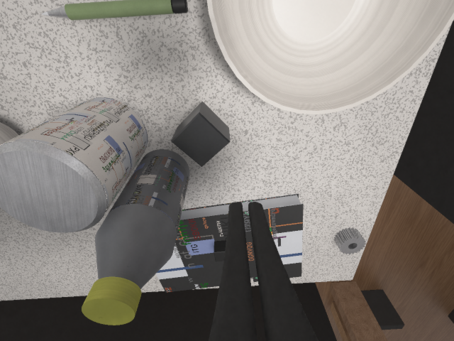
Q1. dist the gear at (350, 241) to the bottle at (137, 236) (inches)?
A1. Close to 11.2in.

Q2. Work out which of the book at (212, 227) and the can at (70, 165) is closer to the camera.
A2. The can is closest.

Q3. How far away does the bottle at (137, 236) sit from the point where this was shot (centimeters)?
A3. Around 15.3cm.

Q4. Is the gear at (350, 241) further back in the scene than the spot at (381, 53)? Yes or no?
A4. yes

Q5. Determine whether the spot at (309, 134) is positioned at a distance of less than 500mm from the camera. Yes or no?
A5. yes

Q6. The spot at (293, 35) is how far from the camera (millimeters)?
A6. Roughly 193mm.

